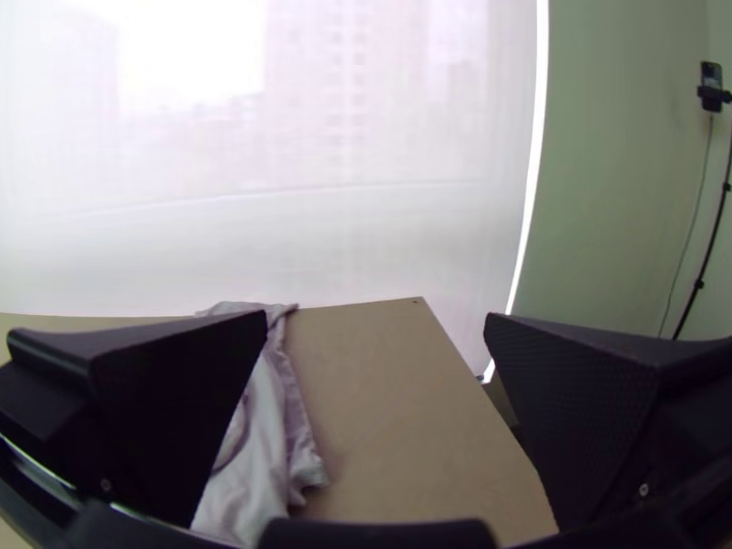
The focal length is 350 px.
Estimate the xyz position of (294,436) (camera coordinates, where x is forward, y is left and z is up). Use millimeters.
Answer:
(379, 85, -195)

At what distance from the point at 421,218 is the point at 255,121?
1.167 ft

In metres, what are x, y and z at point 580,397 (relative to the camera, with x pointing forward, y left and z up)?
(0.059, -0.043, -0.027)

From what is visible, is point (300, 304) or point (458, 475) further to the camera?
point (300, 304)

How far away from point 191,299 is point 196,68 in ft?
1.409

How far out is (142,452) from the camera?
0.169 feet

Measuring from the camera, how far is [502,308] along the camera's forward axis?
82.4cm

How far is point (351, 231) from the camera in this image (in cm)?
64.4

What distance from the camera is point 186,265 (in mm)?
602

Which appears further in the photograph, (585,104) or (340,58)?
(585,104)

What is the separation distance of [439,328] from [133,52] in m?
0.723

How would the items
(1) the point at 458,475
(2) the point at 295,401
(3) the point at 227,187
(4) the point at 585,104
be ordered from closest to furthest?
(1) the point at 458,475, (2) the point at 295,401, (3) the point at 227,187, (4) the point at 585,104

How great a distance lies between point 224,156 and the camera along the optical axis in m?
0.532

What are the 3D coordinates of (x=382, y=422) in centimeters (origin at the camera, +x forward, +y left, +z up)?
(41.7, -2.0, -18.9)

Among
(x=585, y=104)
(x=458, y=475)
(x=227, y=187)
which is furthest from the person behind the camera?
(x=585, y=104)

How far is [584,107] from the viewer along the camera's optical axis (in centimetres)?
62.1

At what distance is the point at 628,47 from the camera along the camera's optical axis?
56.4 cm

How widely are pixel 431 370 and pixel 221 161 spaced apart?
47.8 centimetres

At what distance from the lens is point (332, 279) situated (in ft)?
2.225

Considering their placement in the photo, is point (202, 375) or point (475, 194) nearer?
point (202, 375)

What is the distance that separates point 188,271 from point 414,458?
50.7 cm

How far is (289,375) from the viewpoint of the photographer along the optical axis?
0.487 metres

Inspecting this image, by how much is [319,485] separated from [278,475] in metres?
0.053
